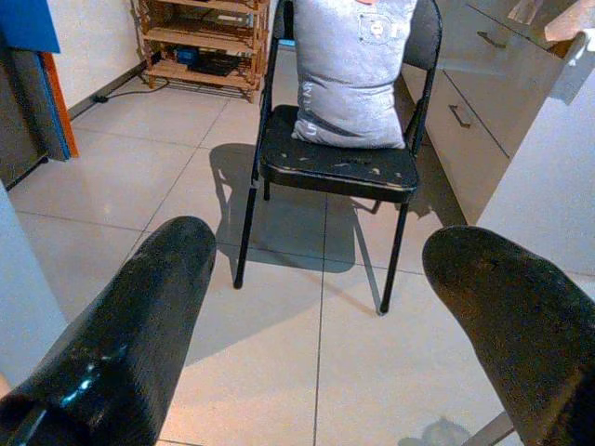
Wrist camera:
Is point [442, 248] further away from the camera than point [436, 49]?
(A) Yes
(B) No

B

Looking at this photo, would you say point [305, 165] is nearer to the camera than point [363, 236]?
(A) No
(B) Yes

B

Compute the depth of point [543, 352] in camera coordinates.
(A) 6.7 cm
(B) 3.4 cm

A

